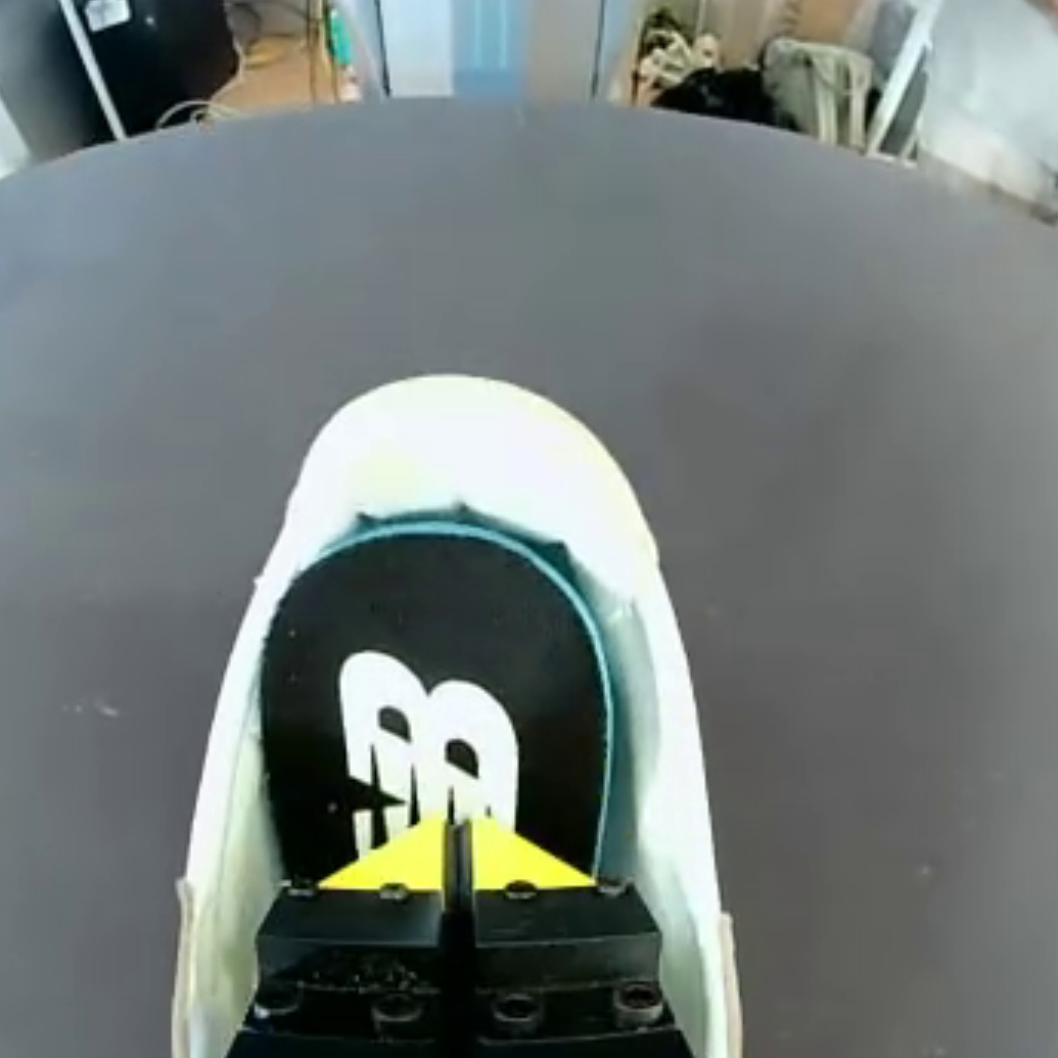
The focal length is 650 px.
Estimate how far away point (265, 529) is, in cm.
21.0
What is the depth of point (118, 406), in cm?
23.3
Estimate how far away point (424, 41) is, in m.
0.494
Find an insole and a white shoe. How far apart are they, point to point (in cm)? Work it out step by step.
Insole: pixel (437, 679), depth ≈ 9.9 cm
White shoe: pixel (437, 446), depth ≈ 8.8 cm
Offset across the image ≈ 3.4 cm
Depth offset = 9.9 - 8.8 = 1.1 cm
Distance = √(offset across the image² + depth offset²) = √(3.4² + 1.1²) = 3.6 cm
